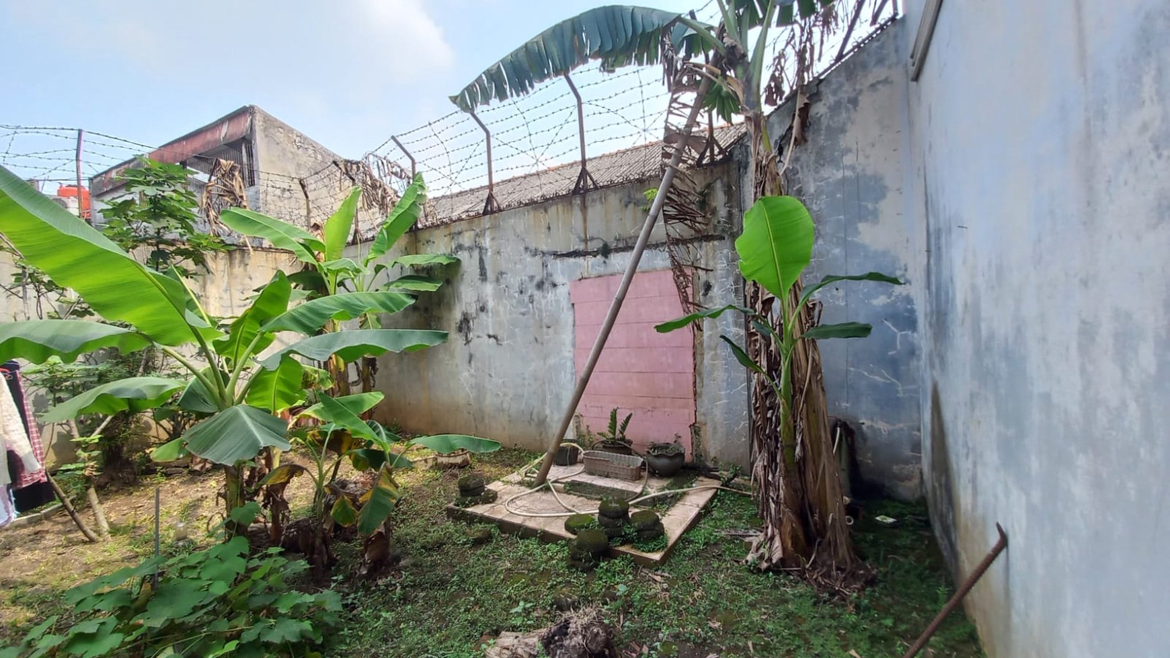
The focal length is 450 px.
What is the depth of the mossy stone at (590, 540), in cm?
272.1
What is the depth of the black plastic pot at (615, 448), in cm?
423.8
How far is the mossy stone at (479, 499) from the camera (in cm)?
361.5
